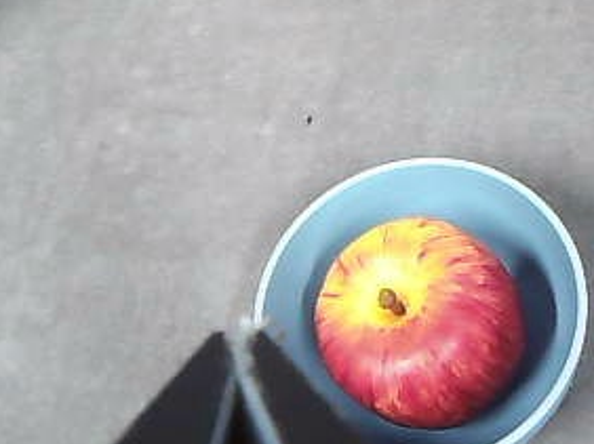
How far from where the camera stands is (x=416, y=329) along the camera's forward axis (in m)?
0.331

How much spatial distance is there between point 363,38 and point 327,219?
0.446 ft

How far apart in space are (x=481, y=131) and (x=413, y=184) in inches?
2.77

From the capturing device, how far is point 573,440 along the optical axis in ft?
1.191

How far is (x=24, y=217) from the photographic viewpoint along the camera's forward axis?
1.660ft

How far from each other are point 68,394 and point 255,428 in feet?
1.188

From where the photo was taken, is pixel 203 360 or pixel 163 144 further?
pixel 163 144

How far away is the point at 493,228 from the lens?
37.9cm

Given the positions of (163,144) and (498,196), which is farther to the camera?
(163,144)

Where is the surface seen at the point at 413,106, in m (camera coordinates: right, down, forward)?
(0.055, -0.055, 0.451)

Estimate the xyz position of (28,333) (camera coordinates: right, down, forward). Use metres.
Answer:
(-0.134, 0.056, 0.470)

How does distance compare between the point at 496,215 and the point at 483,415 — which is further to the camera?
the point at 496,215

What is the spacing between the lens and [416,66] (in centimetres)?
46.0

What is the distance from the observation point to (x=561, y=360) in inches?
13.46

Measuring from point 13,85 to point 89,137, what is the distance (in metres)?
0.078

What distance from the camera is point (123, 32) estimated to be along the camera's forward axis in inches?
21.37

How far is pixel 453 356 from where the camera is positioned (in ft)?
1.065

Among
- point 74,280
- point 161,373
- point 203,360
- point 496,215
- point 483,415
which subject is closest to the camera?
point 203,360

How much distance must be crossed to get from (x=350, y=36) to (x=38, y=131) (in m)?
0.186

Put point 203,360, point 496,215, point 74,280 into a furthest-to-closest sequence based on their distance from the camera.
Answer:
point 74,280
point 496,215
point 203,360

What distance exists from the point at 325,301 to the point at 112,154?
7.78 inches

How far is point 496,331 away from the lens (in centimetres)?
32.9

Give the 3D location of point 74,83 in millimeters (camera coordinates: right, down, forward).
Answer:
(-128, -80, 539)
